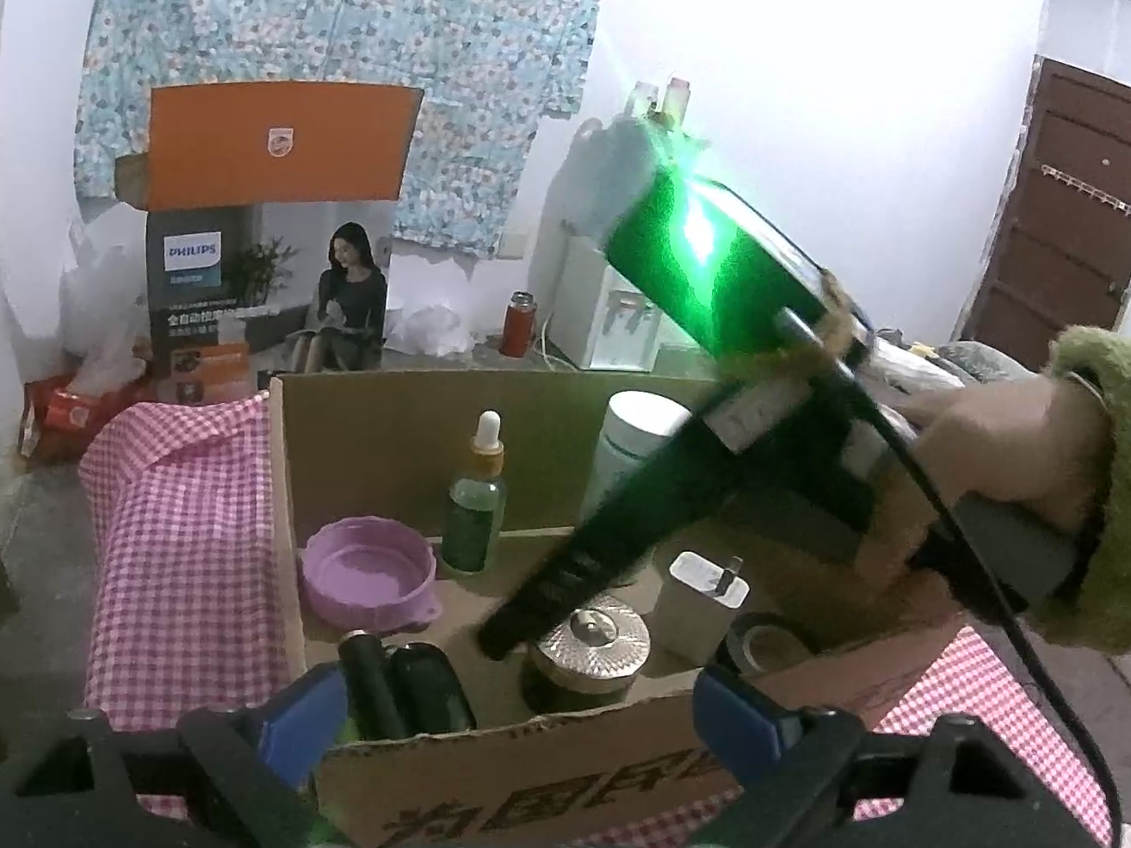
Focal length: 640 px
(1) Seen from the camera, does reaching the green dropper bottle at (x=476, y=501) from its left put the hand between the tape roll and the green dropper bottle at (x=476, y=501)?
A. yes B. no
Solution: B. no
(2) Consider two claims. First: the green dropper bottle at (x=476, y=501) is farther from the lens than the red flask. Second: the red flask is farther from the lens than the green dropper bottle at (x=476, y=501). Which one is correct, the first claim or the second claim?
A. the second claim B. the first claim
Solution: A. the second claim
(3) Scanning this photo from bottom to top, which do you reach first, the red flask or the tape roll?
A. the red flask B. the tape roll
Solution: B. the tape roll
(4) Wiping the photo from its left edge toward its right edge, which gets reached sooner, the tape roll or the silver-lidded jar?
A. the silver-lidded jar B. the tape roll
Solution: A. the silver-lidded jar
